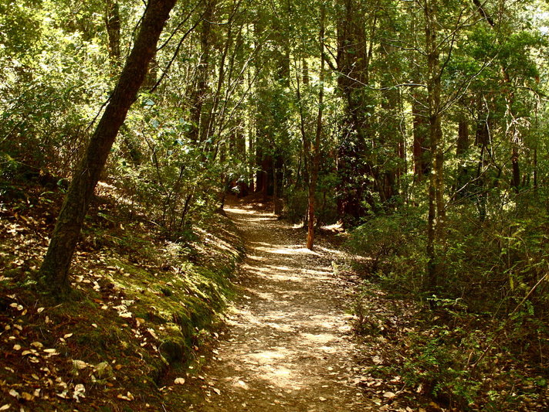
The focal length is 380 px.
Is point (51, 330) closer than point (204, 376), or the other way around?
point (51, 330)

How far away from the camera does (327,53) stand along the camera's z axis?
16194 mm

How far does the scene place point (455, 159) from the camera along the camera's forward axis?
14291 millimetres

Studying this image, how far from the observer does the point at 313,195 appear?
43.9 ft

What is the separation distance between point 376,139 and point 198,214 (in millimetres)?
7980

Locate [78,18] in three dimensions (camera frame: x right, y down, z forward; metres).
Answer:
(-6.23, -5.94, 11.94)

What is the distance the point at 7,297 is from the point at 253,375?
2.98 metres

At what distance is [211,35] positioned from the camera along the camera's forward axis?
11896 millimetres

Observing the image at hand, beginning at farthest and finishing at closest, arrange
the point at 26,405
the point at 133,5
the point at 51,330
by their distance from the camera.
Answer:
1. the point at 133,5
2. the point at 51,330
3. the point at 26,405

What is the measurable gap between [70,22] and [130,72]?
501 inches

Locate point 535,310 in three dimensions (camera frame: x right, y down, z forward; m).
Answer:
(3.37, 1.35, 4.91)

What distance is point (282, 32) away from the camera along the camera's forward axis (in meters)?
13.0

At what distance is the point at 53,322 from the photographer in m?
3.61

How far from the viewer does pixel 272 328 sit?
664 cm

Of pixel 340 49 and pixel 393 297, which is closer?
pixel 393 297

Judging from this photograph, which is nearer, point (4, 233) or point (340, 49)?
point (4, 233)

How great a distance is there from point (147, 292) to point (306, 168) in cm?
1143

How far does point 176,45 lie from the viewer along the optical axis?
10.3m

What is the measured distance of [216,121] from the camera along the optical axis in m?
10.3

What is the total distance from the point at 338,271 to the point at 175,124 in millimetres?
6424

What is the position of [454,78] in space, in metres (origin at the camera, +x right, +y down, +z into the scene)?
(4.28, -3.03, 9.02)

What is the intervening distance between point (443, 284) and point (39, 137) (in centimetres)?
750

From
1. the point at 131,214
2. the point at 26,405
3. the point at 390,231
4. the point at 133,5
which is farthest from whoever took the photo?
the point at 133,5
